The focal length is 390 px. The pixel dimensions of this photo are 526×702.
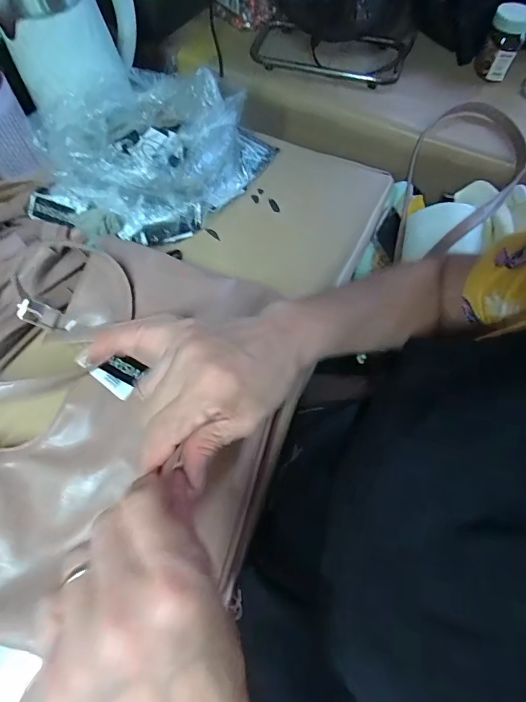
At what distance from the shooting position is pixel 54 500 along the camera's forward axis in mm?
381

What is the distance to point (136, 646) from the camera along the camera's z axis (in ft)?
0.488

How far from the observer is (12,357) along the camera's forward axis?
16.93 inches

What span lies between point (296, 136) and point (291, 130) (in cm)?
1.5

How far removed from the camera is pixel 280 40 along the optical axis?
729 mm

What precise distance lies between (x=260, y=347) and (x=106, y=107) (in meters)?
0.479

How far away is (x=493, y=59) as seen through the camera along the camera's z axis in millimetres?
688

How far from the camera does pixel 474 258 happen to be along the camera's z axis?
0.358m

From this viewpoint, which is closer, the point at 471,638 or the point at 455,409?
the point at 471,638

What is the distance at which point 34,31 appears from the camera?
47.3 centimetres

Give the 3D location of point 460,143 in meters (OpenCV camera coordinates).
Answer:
(0.344, -0.362, 0.646)

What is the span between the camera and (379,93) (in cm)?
70.7

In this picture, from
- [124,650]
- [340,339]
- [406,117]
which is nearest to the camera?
[124,650]

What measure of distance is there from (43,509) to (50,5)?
595mm

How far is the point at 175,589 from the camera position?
0.517 feet

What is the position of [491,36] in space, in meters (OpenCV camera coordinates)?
(0.427, -0.587, 0.679)

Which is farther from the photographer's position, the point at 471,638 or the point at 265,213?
the point at 265,213

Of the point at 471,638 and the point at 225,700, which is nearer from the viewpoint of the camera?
the point at 225,700

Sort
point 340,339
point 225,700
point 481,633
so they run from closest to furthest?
1. point 225,700
2. point 481,633
3. point 340,339

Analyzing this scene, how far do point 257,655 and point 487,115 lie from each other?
865 mm

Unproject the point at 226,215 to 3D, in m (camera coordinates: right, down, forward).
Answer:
(-0.053, -0.197, 0.551)

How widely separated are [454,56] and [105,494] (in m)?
0.984

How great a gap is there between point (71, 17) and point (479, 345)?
63.1 cm
